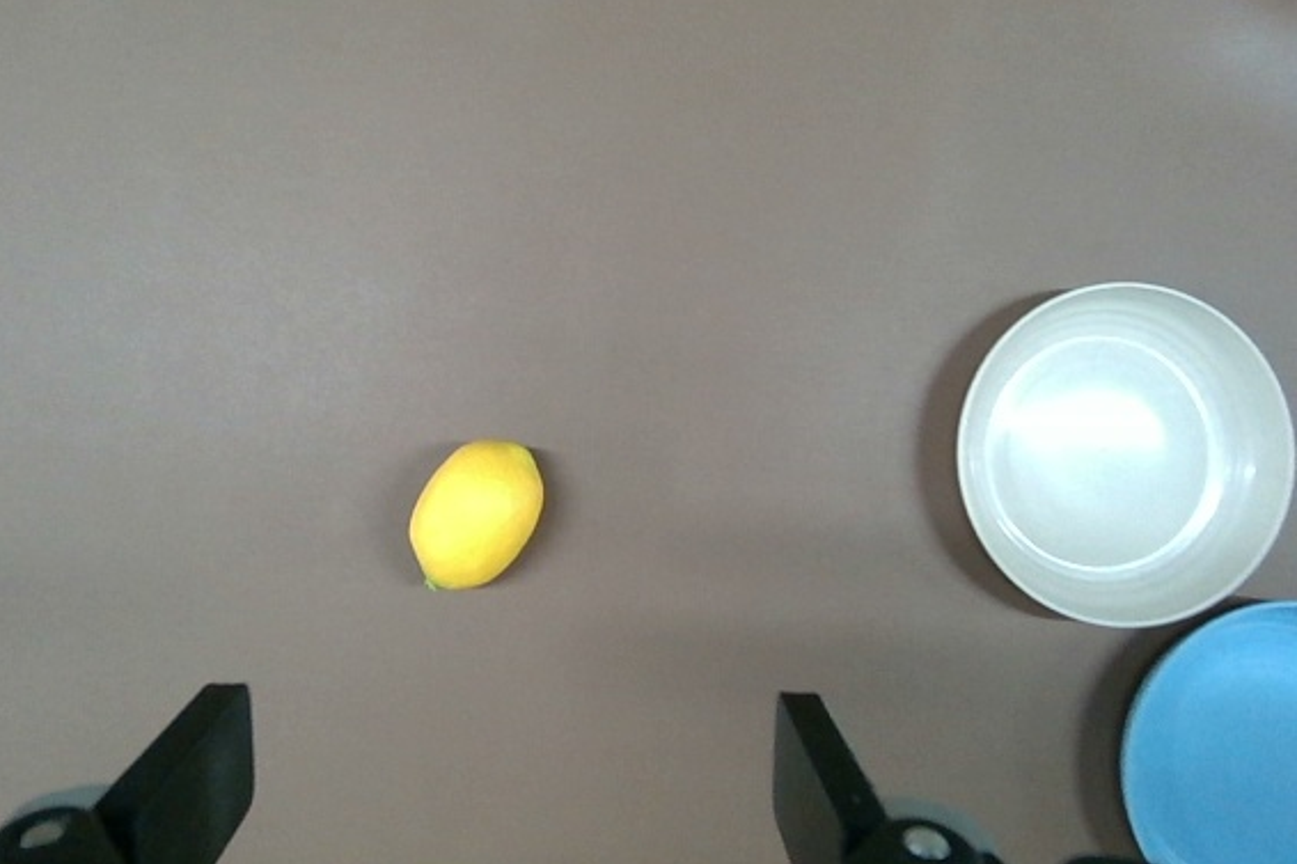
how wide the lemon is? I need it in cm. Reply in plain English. About 6.7 centimeters across.
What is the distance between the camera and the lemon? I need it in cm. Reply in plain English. 46.4 centimeters, roughly.
